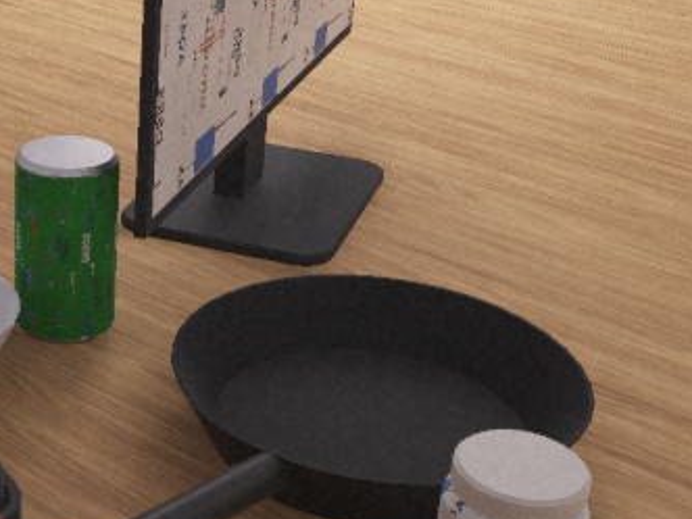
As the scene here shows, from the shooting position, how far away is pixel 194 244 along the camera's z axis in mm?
1018

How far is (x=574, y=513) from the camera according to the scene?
60.0 centimetres

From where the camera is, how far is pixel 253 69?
1.006m

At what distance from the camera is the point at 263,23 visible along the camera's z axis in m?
1.010

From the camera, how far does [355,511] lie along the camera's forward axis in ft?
2.325

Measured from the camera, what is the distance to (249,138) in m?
1.070
